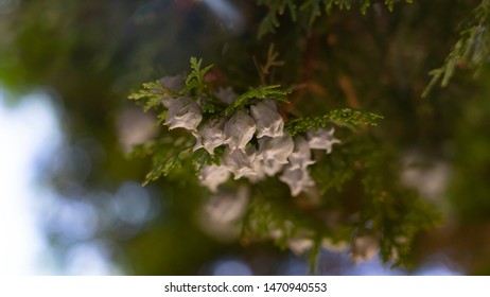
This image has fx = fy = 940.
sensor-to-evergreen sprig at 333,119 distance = 461 millimetres.
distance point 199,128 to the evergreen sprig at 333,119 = 66 millimetres.
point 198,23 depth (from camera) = 567 millimetres.
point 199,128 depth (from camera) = 449 millimetres.
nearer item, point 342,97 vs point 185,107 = Point 185,107.
